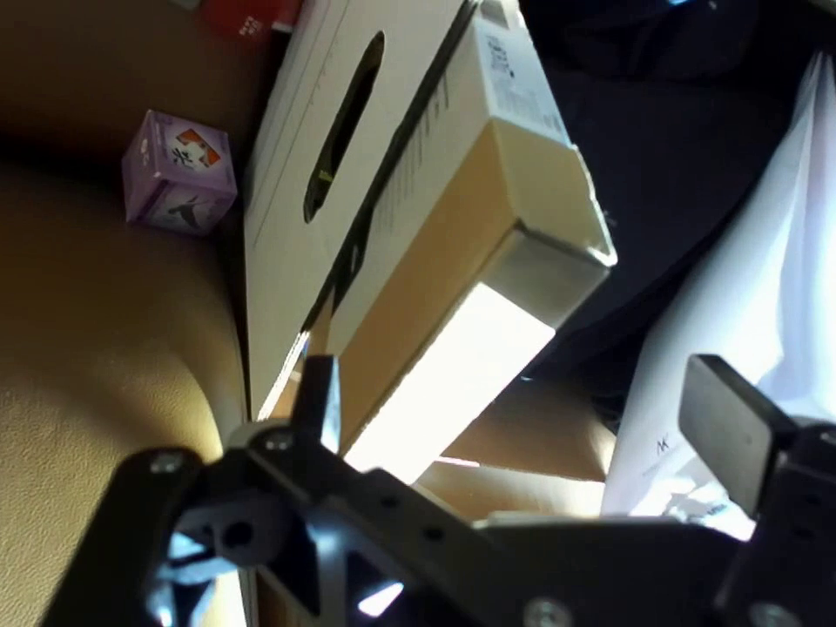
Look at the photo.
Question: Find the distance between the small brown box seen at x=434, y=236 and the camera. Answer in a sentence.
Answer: From where the picture was taken, the small brown box seen at x=434, y=236 is about 191 millimetres away.

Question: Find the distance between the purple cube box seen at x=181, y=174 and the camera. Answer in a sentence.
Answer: From where the picture was taken, the purple cube box seen at x=181, y=174 is about 446 millimetres away.

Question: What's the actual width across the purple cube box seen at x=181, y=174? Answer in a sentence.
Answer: The span of the purple cube box seen at x=181, y=174 from edge to edge is 90 millimetres.

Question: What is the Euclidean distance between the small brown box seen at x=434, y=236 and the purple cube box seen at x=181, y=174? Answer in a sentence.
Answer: The segment joining the small brown box seen at x=434, y=236 and the purple cube box seen at x=181, y=174 has a length of 310 millimetres.

